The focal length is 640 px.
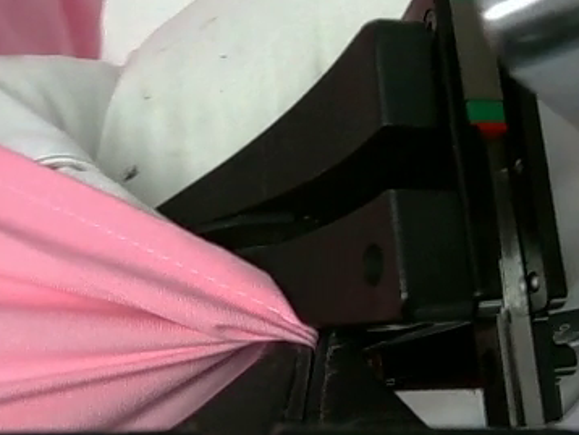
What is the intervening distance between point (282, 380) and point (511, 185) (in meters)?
0.05

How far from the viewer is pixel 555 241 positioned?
0.10 m

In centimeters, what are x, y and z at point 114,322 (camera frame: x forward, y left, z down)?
(13.5, 3.6, 2.2)

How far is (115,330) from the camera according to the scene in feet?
0.44

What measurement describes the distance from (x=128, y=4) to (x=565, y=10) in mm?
447

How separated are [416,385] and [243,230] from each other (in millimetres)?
56

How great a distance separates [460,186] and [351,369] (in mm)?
35

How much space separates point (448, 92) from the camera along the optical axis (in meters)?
0.10

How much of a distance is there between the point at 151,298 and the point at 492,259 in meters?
0.07

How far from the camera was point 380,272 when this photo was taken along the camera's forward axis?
0.344 feet

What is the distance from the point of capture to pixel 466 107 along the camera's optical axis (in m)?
0.10

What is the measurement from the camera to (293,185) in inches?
5.08

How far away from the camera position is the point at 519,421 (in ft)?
0.33

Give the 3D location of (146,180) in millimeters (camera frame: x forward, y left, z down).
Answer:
(195, 42, -11)

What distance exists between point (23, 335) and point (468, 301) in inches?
3.63

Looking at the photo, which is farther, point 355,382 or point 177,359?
point 177,359

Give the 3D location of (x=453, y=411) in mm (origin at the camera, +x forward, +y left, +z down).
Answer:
(412, -110, 131)

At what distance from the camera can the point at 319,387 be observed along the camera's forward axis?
0.10m

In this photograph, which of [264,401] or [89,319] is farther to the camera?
[89,319]

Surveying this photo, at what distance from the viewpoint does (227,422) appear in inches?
3.24
